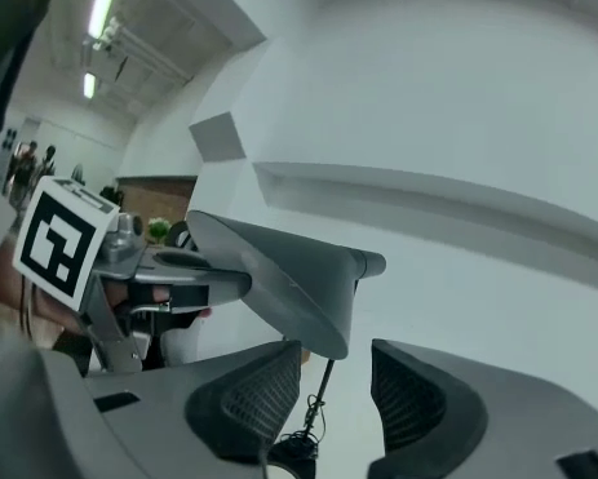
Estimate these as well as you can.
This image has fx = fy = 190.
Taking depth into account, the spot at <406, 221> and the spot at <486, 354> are 52 centimetres apart.
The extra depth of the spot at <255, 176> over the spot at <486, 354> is 50 centimetres.
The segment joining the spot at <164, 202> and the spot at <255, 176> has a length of 147 centimetres.
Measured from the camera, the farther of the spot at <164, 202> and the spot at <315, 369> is the spot at <164, 202>.
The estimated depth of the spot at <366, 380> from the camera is 56 centimetres.
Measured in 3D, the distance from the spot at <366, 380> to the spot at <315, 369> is 19 centimetres.
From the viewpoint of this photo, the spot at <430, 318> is 50 centimetres away.
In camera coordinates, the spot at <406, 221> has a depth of 60 centimetres.
